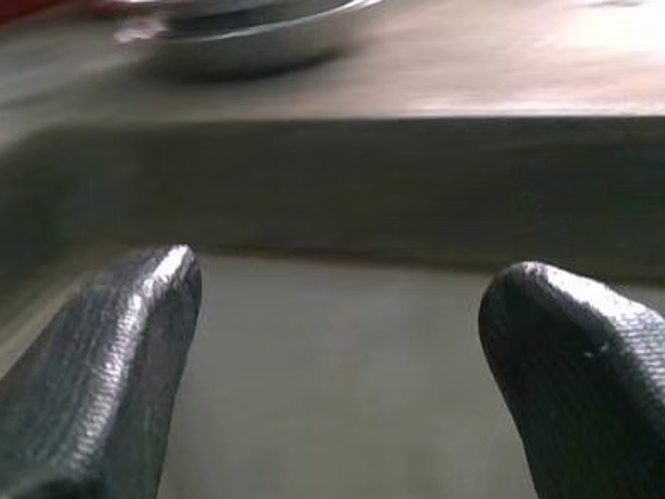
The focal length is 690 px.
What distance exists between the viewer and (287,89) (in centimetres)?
36.2

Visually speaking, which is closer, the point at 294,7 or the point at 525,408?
the point at 525,408

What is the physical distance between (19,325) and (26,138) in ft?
0.375

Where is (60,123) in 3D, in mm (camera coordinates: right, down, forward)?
(-145, -67, 358)

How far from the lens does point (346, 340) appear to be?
393 millimetres

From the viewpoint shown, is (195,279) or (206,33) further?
(206,33)

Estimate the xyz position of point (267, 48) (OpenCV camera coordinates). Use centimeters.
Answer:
(-3.7, -11.4, 38.6)

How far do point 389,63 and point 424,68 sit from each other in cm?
2.4

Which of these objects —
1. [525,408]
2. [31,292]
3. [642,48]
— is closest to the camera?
[525,408]

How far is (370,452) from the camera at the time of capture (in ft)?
1.457

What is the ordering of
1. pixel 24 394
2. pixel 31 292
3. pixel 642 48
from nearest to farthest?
pixel 24 394 < pixel 642 48 < pixel 31 292

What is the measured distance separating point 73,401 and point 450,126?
9.94 inches

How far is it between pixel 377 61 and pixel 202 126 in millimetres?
118

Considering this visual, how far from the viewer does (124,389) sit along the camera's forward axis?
0.211 ft

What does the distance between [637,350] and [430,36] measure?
0.385 metres

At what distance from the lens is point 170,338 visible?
3.30 inches

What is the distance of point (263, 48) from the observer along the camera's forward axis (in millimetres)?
386

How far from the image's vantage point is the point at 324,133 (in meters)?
0.311

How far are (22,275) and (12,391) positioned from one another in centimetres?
36.7

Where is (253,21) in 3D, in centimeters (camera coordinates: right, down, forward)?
(-4.4, -12.7, 37.7)

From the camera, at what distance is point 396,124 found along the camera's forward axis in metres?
0.301

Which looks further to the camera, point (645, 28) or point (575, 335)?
point (645, 28)

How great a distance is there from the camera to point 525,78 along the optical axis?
0.333 m
